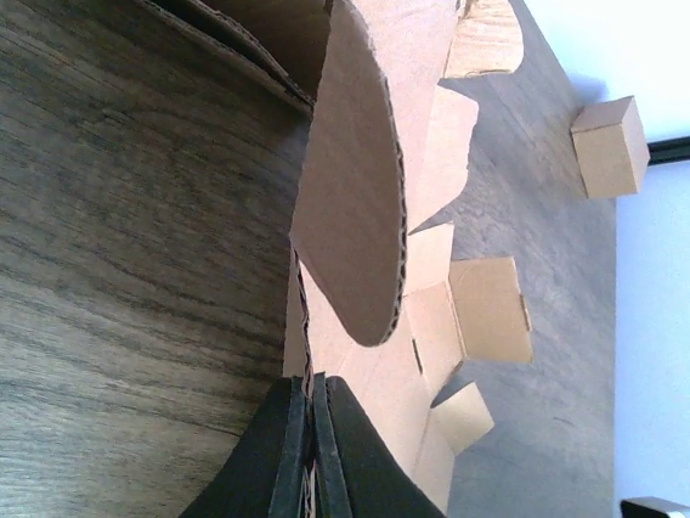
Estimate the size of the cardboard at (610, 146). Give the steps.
Actual size ≈ 13.1 cm
Edge pixels: (600, 103), (622, 193)
Size in pixels = sqrt((622 - 600)^2 + (193 - 103)^2) = 93 px
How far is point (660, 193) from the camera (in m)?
0.794
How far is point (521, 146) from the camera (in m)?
0.513
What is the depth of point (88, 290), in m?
0.183
